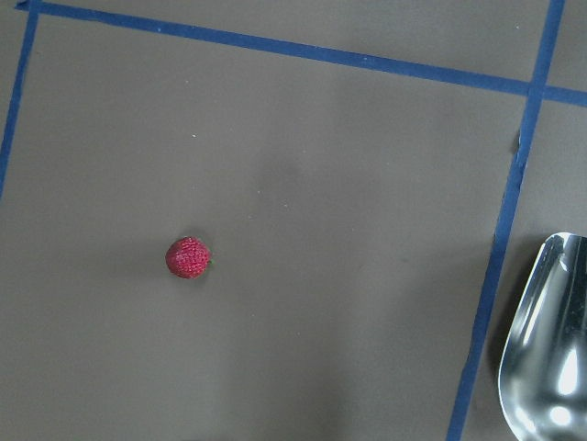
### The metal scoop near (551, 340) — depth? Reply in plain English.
The estimated depth of the metal scoop near (551, 340) from the camera is 28.1 centimetres.

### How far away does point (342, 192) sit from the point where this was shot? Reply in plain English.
The depth of point (342, 192) is 31.7 centimetres.

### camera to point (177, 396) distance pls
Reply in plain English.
The estimated depth of point (177, 396) from the camera is 33.6 centimetres.

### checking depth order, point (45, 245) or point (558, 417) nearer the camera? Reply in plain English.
Of point (45, 245) and point (558, 417), nearest the camera position is point (558, 417).

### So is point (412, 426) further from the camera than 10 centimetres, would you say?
Yes

